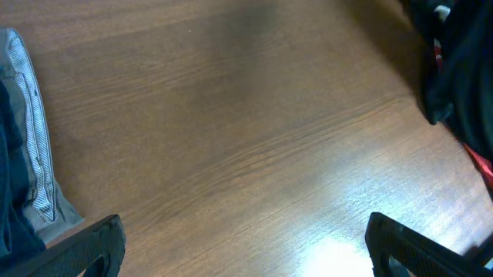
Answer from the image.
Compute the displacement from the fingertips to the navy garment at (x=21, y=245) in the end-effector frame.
Left: 215 mm / down: 123 mm / forward: 96 mm.

